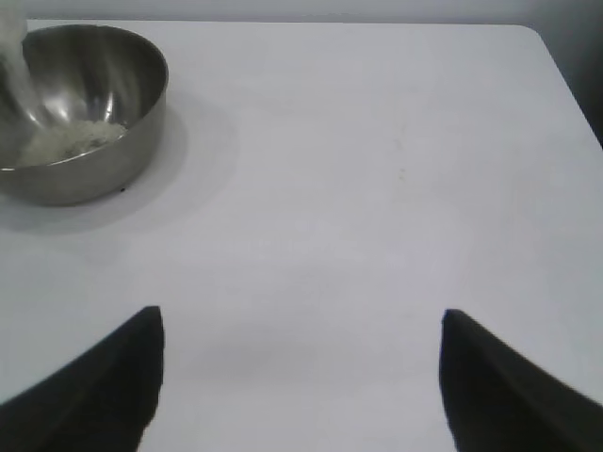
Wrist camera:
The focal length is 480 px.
Find the distance between the spot at <82, 79> and the camera.
Options: 4.2 inches | 39.6 inches | 8.8 inches | 18.7 inches
=> 18.7 inches
The spot at <507, 104> from the spot at <362, 25>, distance?
Options: 18.5 inches | 8.5 inches
=> 8.5 inches
Check whether the distance from the camera to the spot at <586, 147> is below 40 inches.
Options: Yes | No
=> Yes
Need the farther of the spot at <420, 426> and the spot at <382, 316> from the camera.
Options: the spot at <420, 426> | the spot at <382, 316>
=> the spot at <382, 316>
Tell me which of the spot at <362, 25> and the spot at <507, 104> is more distant from the lens.
Options: the spot at <507, 104> | the spot at <362, 25>
=> the spot at <362, 25>
In the actual world, the spot at <82, 79> is how far from the spot at <586, 147>?
Options: 5.5 inches | 10.3 inches | 19.4 inches
=> 19.4 inches
